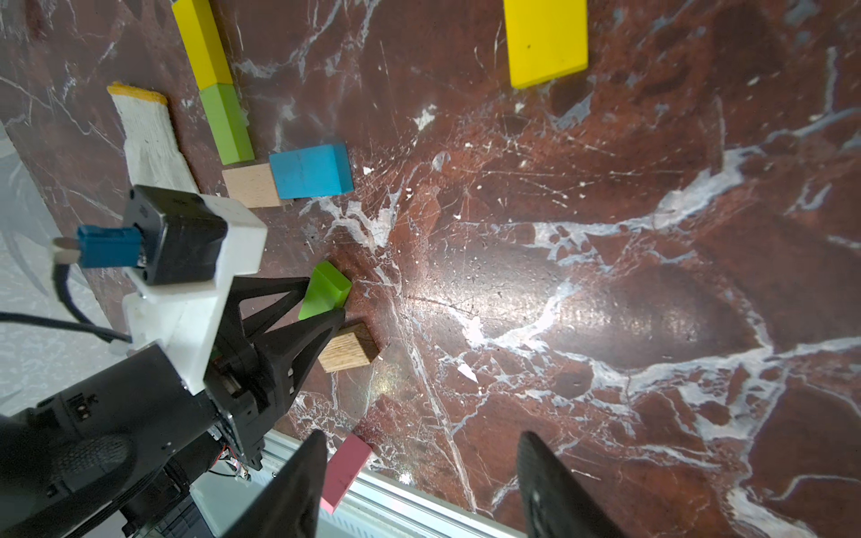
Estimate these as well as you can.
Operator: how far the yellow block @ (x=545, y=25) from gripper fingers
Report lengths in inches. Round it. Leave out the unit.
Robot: 6
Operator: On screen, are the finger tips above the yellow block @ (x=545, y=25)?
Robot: no
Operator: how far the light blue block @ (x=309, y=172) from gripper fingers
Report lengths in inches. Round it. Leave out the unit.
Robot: 7
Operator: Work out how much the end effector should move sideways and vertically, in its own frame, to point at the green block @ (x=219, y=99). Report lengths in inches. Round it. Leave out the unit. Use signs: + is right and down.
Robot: [-6, -4]
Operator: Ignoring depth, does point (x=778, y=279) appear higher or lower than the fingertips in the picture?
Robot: higher
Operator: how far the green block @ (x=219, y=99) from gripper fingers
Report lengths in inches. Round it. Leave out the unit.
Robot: 10
